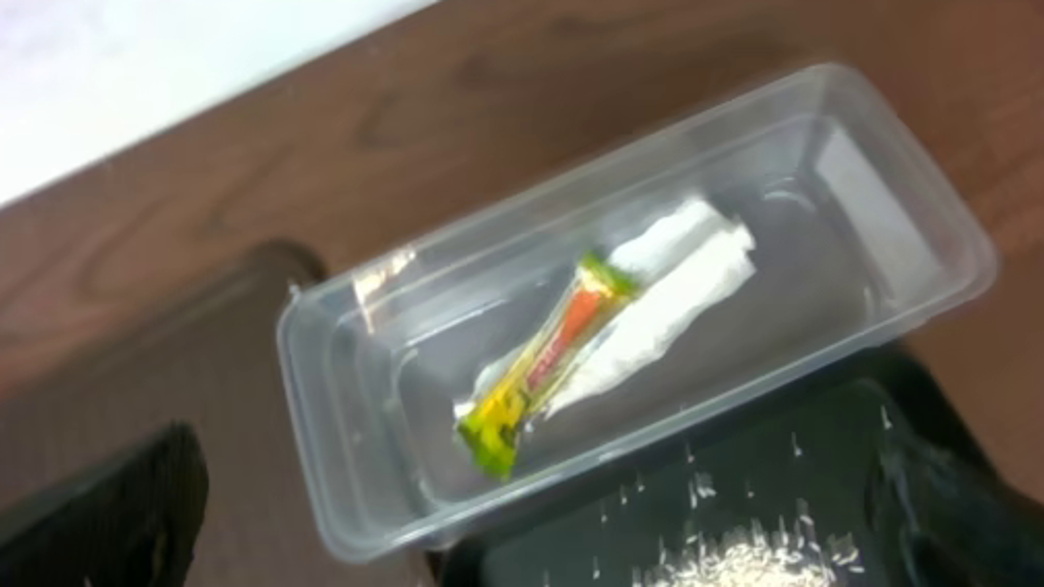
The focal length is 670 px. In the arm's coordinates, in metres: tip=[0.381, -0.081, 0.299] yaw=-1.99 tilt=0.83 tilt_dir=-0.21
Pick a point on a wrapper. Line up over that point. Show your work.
Wrapper: at (544, 366)
Where the gripper would land: (651, 502)
Offset right in the picture: about -0.052 m
Offset up in the picture: about 0.071 m
Picture right, in the arm's axes = (cos(yaw), sin(yaw)) = (cos(-1.99), sin(-1.99)) = (-0.407, -0.913)
Picture up, in the arm's axes = (-sin(yaw), cos(yaw)) = (0.913, -0.407)
Move = offset right * picture right + offset up * picture up = -0.052 * (-0.407, -0.913) + 0.071 * (0.913, -0.407) = (0.086, 0.019) m
Target = tip + move = (0.381, -0.081) + (0.086, 0.019) = (0.467, -0.062) m
Length of the move = sqrt(0.086^2 + 0.019^2) = 0.088 m
Lined up to begin with (within 0.02 m)? 0.088 >= 0.02, so no
